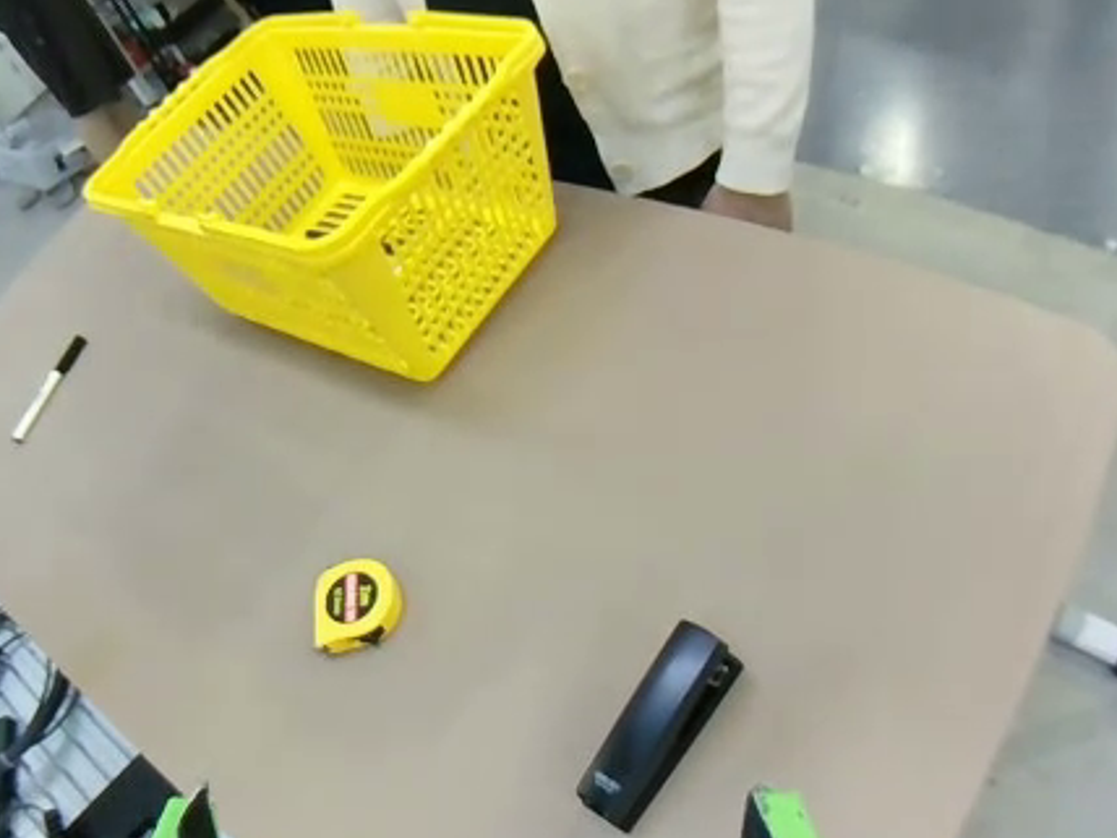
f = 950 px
Question: Nearer to camera: the yellow tape measure seen at [353, 606], or the long black stapler seen at [658, 724]?
Answer: the long black stapler

